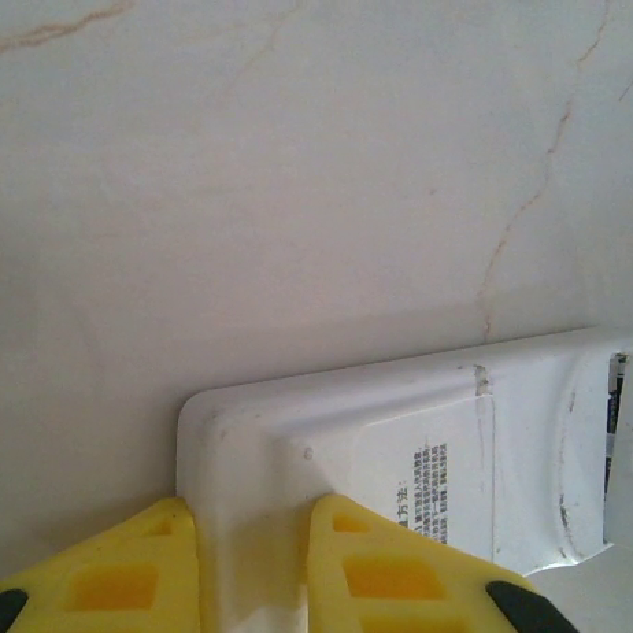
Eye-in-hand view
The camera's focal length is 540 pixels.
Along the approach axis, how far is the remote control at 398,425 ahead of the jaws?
1.2 cm
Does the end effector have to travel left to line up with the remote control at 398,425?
No
